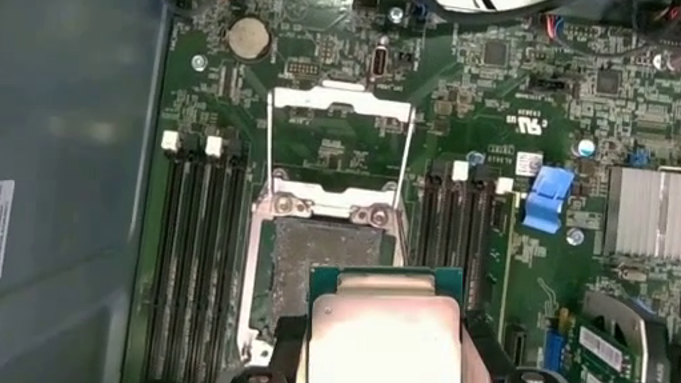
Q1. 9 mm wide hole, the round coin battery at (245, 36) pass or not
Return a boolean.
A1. false

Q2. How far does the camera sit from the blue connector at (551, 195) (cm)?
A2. 25.7 cm

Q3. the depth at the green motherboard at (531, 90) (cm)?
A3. 26.4 cm

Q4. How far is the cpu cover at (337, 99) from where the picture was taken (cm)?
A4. 26.1 cm

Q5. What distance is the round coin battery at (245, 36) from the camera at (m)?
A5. 0.259 m

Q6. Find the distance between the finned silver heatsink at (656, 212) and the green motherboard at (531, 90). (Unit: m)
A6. 0.082 m

